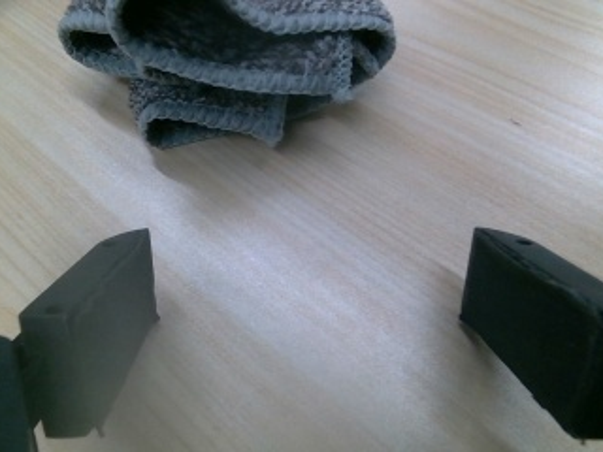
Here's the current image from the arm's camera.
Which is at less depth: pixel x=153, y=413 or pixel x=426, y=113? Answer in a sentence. Comparing pixel x=153, y=413 and pixel x=426, y=113, the smaller distance from the camera belongs to pixel x=153, y=413.
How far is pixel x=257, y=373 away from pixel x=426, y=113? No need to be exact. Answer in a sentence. The direct distance between pixel x=257, y=373 and pixel x=426, y=113 works out to 4 in.
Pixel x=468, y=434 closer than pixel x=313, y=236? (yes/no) yes
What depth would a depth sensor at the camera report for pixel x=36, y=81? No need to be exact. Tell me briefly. Along the camera's viewing axis, pixel x=36, y=81 is 6 in out.
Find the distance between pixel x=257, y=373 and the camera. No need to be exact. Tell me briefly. The camera's distance to pixel x=257, y=373 comes out to 4 in.
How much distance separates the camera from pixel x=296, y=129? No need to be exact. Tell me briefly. Pixel x=296, y=129 lies at roughly 5 in from the camera.
